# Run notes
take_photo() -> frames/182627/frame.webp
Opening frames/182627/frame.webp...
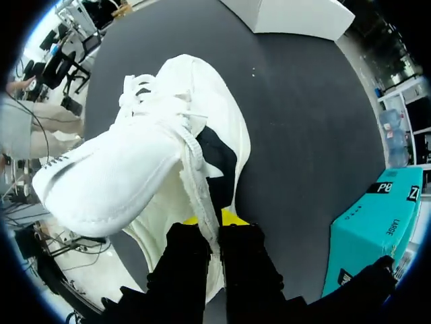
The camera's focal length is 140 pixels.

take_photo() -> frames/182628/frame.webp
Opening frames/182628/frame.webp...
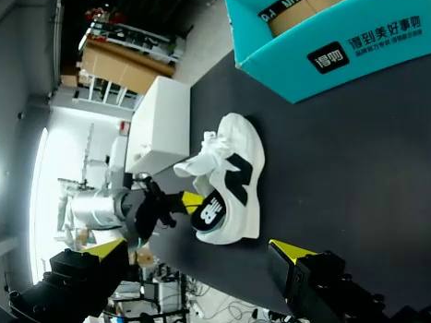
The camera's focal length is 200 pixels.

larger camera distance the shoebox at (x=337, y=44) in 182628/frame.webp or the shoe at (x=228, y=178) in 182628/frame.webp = the shoe
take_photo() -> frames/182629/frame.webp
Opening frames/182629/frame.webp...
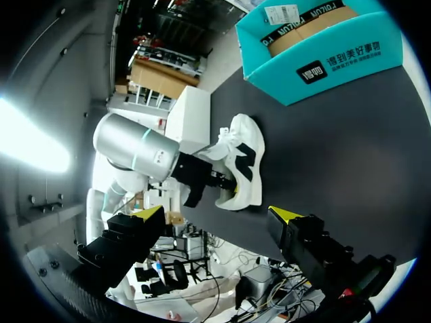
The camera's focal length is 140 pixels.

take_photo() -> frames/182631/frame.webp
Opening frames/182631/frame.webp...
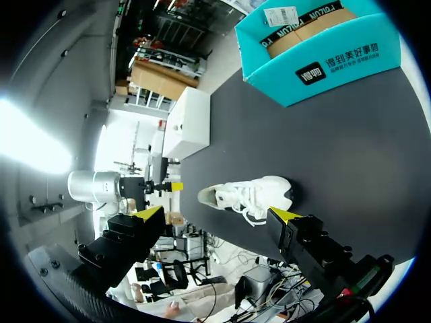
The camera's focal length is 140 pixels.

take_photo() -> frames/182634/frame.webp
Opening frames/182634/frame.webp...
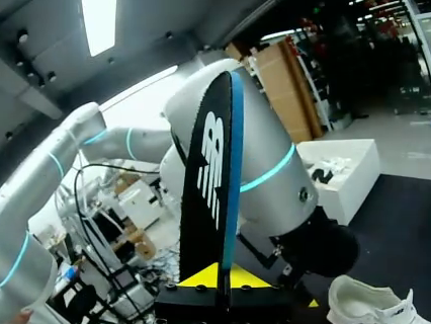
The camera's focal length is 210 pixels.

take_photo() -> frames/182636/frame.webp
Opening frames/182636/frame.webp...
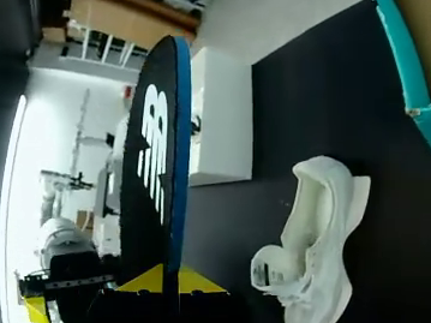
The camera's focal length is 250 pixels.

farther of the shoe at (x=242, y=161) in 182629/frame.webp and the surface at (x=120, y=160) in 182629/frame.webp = the shoe at (x=242, y=161) in 182629/frame.webp
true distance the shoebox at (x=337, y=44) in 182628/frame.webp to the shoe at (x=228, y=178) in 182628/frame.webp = 11.8 inches
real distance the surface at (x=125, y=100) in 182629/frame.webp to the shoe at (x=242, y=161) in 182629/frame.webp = 215.7 inches
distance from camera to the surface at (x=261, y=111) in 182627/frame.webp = 7.6 inches
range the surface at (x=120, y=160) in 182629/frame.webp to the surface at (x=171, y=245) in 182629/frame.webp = 92.0 inches
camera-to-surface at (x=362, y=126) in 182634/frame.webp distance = 108.8 inches
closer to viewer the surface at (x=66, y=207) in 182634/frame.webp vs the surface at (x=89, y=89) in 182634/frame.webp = the surface at (x=66, y=207) in 182634/frame.webp
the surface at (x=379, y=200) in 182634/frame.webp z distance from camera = 21.0 inches
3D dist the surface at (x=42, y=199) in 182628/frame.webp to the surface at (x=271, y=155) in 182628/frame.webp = 194.7 inches
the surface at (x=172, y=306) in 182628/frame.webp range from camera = 64.7 inches
